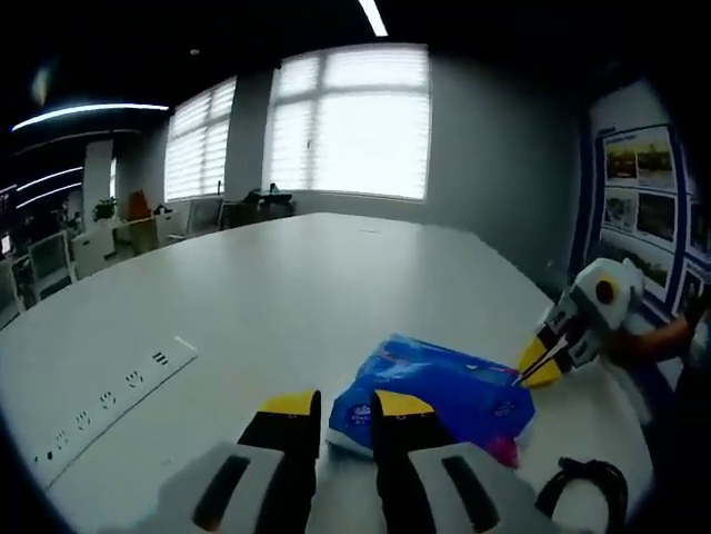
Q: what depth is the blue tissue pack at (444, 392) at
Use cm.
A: 12.1 cm.
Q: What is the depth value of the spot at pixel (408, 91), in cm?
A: 163.5 cm.
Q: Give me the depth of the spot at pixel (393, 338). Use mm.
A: 177 mm.
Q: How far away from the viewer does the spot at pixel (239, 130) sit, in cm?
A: 232.7 cm.
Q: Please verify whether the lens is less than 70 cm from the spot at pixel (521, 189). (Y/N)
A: N.
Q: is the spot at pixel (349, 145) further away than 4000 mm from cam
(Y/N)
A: N.
